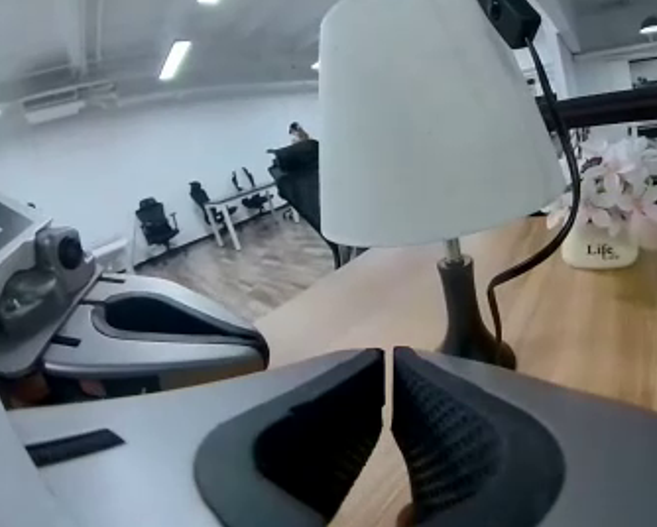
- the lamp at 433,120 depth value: 15.5 centimeters
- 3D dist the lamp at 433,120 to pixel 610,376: 31.7 centimeters
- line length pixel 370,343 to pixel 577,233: 36.9 centimeters
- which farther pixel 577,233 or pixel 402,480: pixel 577,233
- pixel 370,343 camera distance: 44.0 centimeters
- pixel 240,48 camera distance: 519.9 centimeters
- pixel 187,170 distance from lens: 569.9 centimeters
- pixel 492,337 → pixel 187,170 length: 647.7 centimeters
